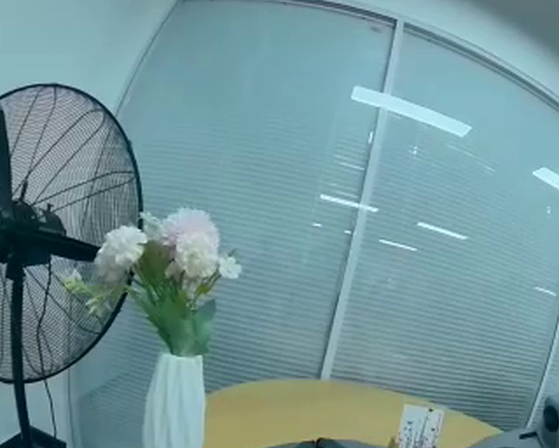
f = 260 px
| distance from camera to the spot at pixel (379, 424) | 52.4 cm |
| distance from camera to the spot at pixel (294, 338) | 90.3 cm |
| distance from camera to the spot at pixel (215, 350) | 91.6 cm |
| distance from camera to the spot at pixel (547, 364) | 76.5 cm |
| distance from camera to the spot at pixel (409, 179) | 101.0 cm |
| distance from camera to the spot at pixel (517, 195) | 97.0 cm |
